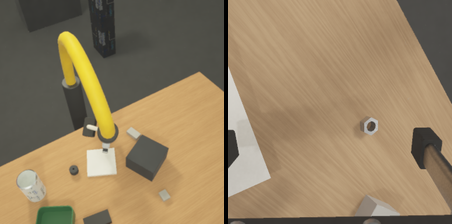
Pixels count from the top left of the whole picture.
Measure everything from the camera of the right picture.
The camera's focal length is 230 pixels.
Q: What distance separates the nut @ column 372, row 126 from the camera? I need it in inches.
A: Approximately 7.3 inches
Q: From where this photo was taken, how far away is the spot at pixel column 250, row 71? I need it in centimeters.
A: Approximately 14.3 centimeters
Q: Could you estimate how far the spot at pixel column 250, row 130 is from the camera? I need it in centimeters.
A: Approximately 14.1 centimeters
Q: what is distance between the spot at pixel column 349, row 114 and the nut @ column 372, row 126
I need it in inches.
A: Approximately 0.9 inches
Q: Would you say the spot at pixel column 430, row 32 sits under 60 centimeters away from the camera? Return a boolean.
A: False
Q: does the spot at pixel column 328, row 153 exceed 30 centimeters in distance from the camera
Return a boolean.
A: False
